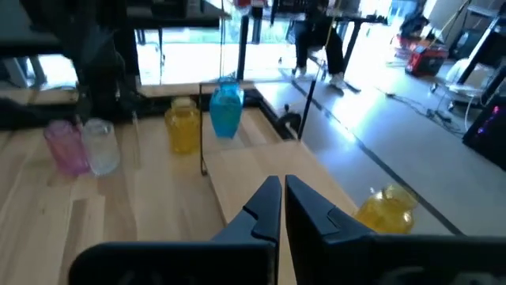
How far should the jaws open to grab the pink vase at x=62, y=134? -> 5.2 centimetres, roughly.
Width of the blue vase at x=227, y=99 please. -> About 6.8 centimetres.
I'm curious how long the blue vase at x=227, y=99 is. -> 13.0 centimetres, roughly.
How much does the pink vase at x=62, y=134 measure along its longest side? -> I'd guess 9.7 centimetres.
ok so the blue vase at x=227, y=99 and the pink vase at x=62, y=134, which one is further away from the camera in this shot -> The blue vase is the more distant one.
